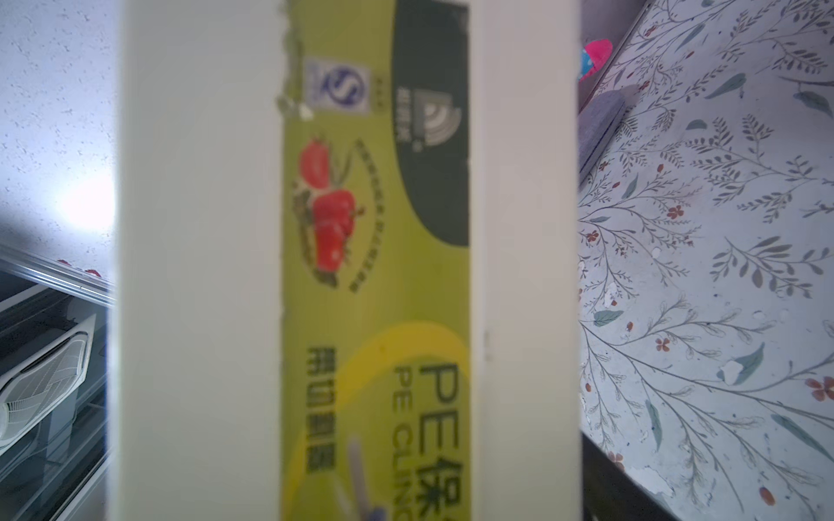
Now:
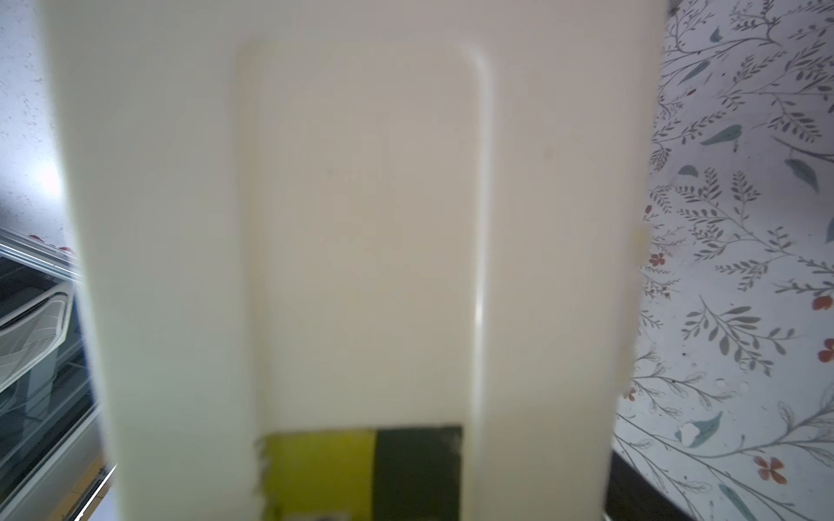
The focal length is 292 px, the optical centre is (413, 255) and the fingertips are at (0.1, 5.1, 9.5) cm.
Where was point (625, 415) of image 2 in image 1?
[661, 367]
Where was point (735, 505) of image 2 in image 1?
[792, 433]
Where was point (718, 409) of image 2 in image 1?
[759, 341]
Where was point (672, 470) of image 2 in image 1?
[719, 411]
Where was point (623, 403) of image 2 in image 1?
[658, 355]
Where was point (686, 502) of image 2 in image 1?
[738, 440]
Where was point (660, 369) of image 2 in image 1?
[692, 315]
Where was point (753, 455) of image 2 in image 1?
[804, 378]
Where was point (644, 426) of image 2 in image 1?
[682, 373]
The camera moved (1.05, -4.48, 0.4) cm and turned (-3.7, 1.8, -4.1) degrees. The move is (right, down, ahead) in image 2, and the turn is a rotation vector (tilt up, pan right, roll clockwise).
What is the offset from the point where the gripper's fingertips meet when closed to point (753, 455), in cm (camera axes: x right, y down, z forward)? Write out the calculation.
Same point in image 1: (804, 378)
Lens distortion: small, but non-square pixels can throw off triangulation
Depth by eye ≈ 19.0 cm
Right of the camera ≈ 22.2 cm
Down from the camera ≈ 12.2 cm
From the fingertips = (right, down, depth) - fingertips = (22.2, 12.2, 19.0) - (0.1, 5.1, 9.5) = (22.1, 7.1, 9.5) cm
Is that point where the fingertips would close? no
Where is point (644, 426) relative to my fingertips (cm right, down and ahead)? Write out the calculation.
Same point in image 1: (682, 373)
Lens distortion: small, but non-square pixels can throw off triangulation
Depth by eye ≈ 24.5 cm
Right of the camera ≈ 19.5 cm
Down from the camera ≈ 13.4 cm
From the fingertips = (right, down, depth) - fingertips = (19.5, 13.4, 24.5) - (0.1, 5.1, 9.5) = (19.4, 8.3, 15.0) cm
Is that point where the fingertips would close? no
